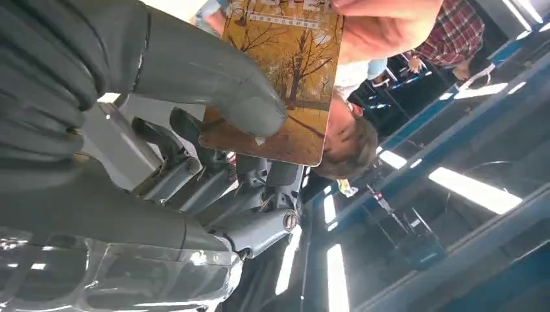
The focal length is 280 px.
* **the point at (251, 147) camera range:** 12.6 centimeters.
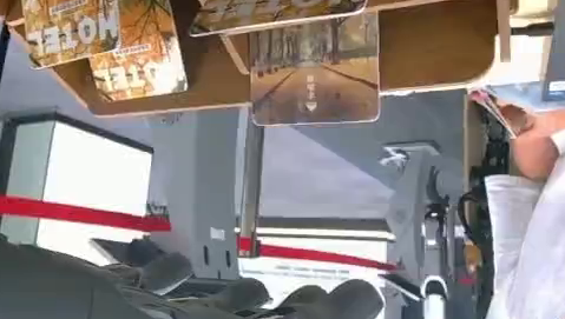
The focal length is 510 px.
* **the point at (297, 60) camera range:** 20.7 centimeters.
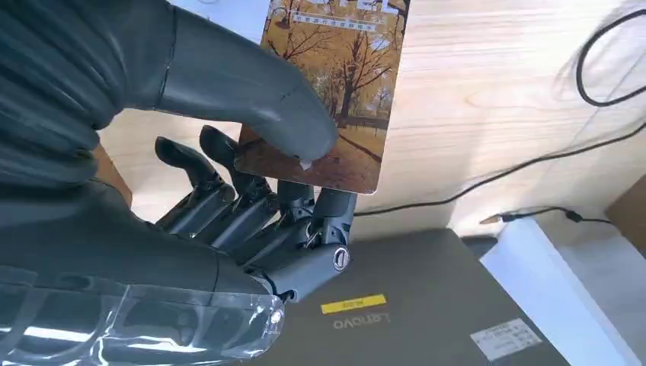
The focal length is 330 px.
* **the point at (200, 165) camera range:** 16.3 centimeters.
